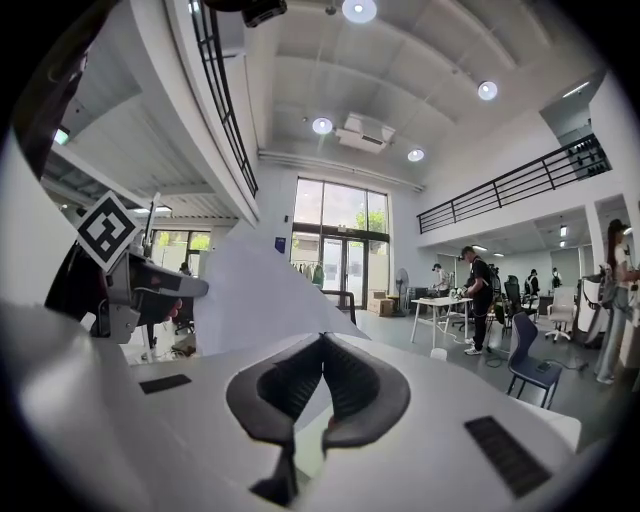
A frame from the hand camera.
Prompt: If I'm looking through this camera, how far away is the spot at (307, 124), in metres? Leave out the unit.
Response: 4.388

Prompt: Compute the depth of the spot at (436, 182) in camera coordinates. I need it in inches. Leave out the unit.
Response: 203.0

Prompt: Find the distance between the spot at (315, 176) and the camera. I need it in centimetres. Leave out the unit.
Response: 537.3

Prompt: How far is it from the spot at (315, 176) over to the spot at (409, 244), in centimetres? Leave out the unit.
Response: 471.2

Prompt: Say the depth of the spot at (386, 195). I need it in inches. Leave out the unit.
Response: 246.7

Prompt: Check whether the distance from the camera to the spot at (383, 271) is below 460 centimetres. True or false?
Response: False

